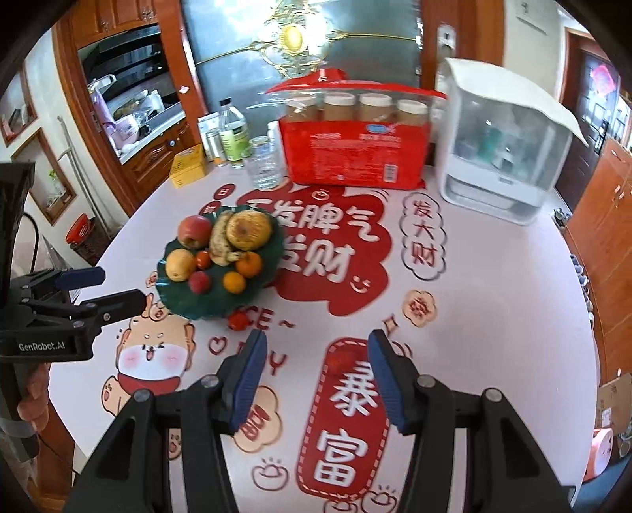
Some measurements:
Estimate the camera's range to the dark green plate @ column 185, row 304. About 13.2 inches.
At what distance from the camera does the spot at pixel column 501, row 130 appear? About 11.2 inches.
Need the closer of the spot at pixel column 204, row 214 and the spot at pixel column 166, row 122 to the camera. The spot at pixel column 204, row 214.
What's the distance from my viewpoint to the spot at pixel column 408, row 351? About 11.0 inches.
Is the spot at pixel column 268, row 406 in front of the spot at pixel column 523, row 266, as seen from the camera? Yep.
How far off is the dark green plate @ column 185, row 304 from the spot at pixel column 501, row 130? About 24.7 inches.
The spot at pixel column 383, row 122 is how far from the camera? About 13.8 inches.
